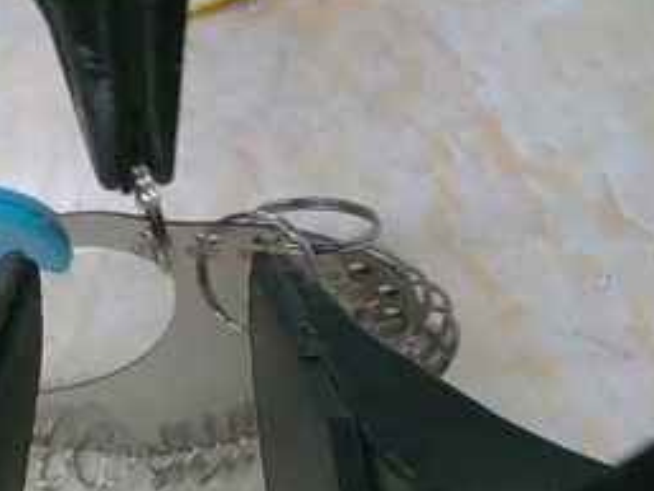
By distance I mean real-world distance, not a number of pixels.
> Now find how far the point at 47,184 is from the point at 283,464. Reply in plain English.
About 0.244 metres, straight-line.
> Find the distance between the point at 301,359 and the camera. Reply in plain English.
0.104 metres.
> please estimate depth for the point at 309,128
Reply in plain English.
Close to 0.362 metres.
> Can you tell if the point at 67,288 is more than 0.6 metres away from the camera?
No.
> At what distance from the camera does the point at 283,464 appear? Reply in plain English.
Approximately 0.118 metres.
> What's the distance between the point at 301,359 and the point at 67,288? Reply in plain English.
That's roughly 0.235 metres.
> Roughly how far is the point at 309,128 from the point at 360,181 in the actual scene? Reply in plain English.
About 0.028 metres.
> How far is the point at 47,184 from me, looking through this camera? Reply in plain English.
I'd estimate 0.339 metres.
